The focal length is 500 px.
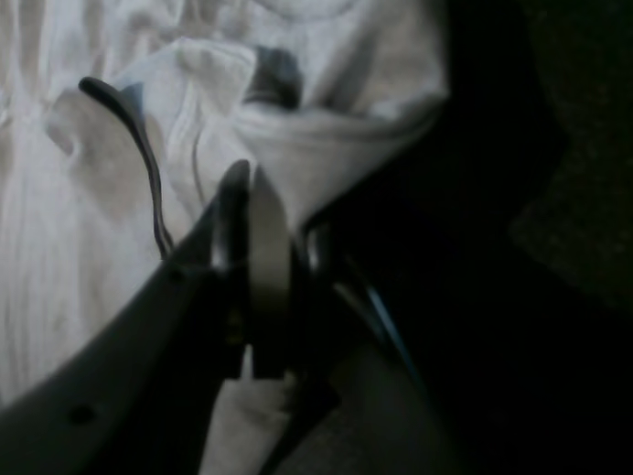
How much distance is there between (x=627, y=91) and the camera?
7.5 cm

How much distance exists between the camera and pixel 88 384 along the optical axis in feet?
0.20

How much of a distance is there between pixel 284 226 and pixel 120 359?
1.59 inches

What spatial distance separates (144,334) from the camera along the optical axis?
6.9cm

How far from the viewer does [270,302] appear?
3.59 inches

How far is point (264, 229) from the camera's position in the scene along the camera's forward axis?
9.4 centimetres

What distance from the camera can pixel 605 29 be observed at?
0.08 metres

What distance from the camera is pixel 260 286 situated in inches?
3.59

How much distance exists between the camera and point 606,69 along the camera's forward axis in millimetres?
76

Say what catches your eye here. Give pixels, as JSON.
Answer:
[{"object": "T-shirt", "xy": [65, 183]}]

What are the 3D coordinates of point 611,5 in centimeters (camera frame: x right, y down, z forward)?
(4.2, -3.3, 7.5)

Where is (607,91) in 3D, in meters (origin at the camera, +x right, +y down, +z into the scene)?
(0.043, -0.022, 0.077)
